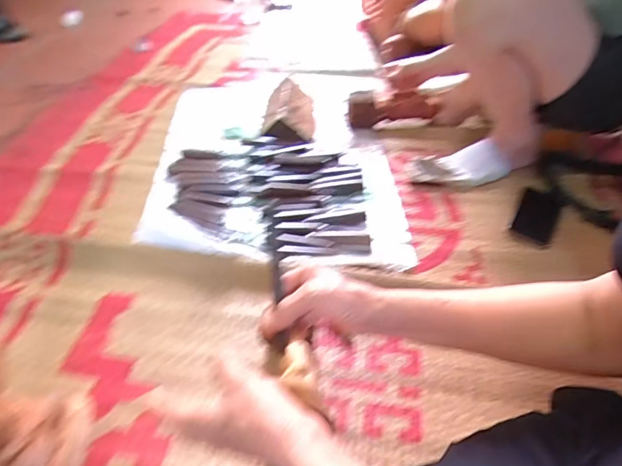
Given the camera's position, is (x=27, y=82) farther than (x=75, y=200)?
Yes

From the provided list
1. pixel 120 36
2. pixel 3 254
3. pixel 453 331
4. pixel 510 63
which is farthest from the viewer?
pixel 120 36

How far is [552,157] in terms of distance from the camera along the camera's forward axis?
885 mm

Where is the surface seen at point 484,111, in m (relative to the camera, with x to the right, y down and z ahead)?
(0.393, -0.276, 0.939)

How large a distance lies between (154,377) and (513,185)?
72.9 centimetres

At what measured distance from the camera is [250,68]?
1163 mm

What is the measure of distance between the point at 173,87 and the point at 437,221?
2.381 feet

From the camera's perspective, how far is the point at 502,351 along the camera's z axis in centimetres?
39.2

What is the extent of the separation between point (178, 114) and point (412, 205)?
59.5 centimetres

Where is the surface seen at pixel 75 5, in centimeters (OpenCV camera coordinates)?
(-75.2, -72.8, 132.4)

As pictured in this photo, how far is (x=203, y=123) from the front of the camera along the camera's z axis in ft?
3.202

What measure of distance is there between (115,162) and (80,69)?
640 millimetres

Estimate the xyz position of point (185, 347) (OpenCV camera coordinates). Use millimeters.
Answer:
(-178, 162, 585)

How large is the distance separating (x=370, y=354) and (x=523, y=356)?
0.773 feet

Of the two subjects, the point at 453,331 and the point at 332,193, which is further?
the point at 332,193

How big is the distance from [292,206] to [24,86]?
89.6cm

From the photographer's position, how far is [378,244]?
2.359 ft

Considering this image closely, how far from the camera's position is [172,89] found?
1.038 m

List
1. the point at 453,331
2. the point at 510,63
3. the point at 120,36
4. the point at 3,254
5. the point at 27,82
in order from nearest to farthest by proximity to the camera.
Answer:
1. the point at 453,331
2. the point at 510,63
3. the point at 3,254
4. the point at 27,82
5. the point at 120,36

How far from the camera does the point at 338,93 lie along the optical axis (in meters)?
1.127

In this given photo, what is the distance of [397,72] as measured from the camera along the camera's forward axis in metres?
0.952

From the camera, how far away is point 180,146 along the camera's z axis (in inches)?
35.75

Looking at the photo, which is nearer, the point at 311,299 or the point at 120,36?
the point at 311,299
